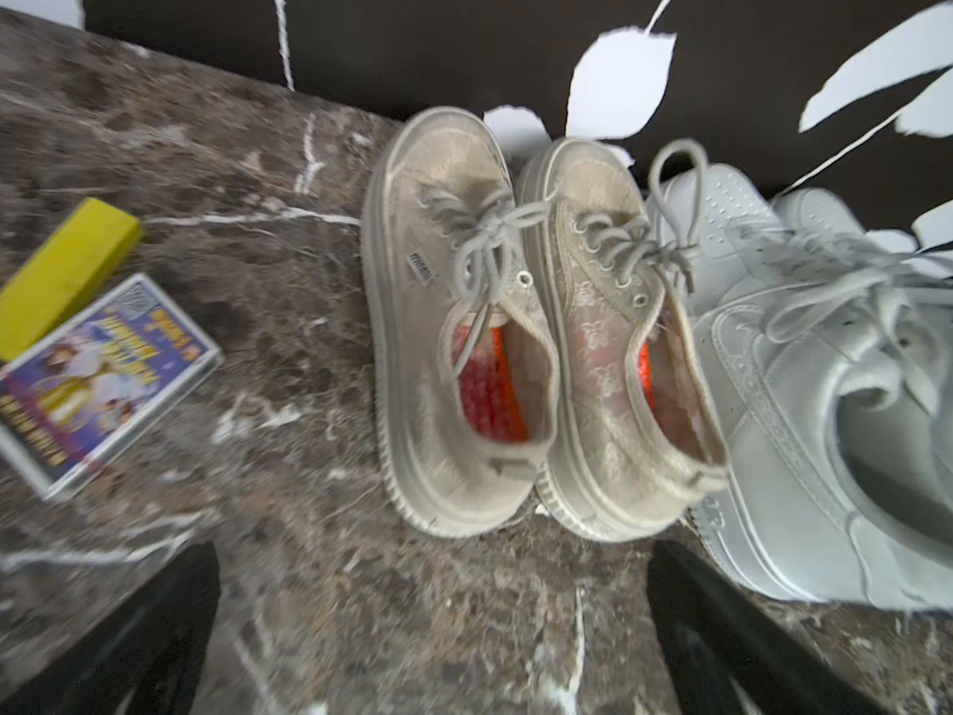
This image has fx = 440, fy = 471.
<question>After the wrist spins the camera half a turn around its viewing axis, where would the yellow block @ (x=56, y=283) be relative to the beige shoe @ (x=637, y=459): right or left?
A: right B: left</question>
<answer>A</answer>
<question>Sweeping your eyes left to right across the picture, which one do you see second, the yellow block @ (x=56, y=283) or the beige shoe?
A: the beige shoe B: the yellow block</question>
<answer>A</answer>
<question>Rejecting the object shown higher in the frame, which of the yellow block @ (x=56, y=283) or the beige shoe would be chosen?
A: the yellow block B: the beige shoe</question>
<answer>B</answer>
